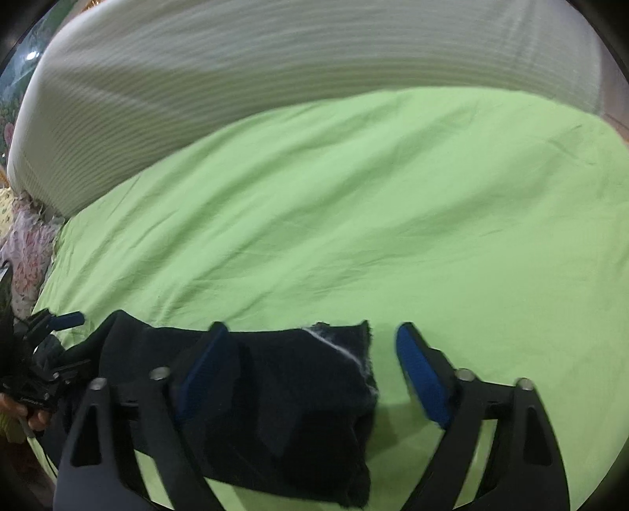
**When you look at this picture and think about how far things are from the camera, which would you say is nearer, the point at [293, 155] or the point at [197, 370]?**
The point at [197, 370]

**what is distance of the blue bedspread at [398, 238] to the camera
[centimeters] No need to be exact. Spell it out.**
No blue bedspread in this image

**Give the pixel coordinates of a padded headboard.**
[275, 67]

